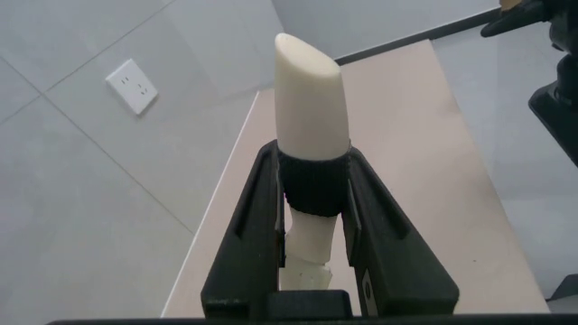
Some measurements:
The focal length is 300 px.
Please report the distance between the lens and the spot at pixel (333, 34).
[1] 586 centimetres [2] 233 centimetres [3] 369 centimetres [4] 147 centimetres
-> [2] 233 centimetres
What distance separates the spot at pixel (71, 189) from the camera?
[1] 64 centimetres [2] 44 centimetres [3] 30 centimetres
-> [2] 44 centimetres
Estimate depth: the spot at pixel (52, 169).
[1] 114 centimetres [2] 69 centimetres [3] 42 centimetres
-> [3] 42 centimetres
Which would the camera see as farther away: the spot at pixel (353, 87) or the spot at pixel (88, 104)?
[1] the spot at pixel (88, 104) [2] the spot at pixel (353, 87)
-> [2] the spot at pixel (353, 87)
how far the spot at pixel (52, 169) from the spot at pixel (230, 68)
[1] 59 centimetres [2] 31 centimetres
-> [1] 59 centimetres
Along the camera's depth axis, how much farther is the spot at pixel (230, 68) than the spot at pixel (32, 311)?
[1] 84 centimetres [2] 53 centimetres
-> [2] 53 centimetres
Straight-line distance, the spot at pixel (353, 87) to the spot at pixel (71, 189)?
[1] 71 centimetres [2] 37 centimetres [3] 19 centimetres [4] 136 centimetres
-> [1] 71 centimetres
